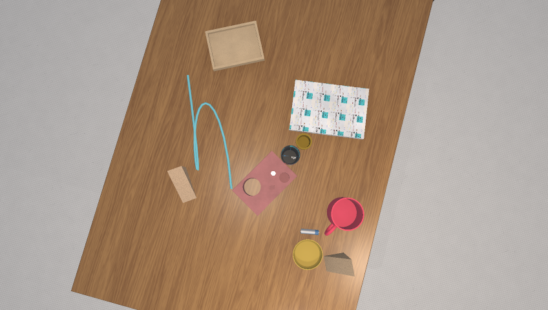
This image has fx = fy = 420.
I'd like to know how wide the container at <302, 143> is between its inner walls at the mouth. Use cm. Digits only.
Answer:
3.7
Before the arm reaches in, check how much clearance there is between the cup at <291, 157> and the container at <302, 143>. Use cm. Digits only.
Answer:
1.0
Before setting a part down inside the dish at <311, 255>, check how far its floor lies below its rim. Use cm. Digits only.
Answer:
1.5
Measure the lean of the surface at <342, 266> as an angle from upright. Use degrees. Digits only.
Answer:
25
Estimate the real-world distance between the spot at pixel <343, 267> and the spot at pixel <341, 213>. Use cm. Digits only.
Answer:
15.6
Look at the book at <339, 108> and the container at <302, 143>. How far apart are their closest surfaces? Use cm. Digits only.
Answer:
0.7
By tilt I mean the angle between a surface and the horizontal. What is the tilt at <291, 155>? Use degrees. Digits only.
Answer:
0
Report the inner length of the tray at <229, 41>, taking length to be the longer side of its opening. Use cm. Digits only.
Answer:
13.8
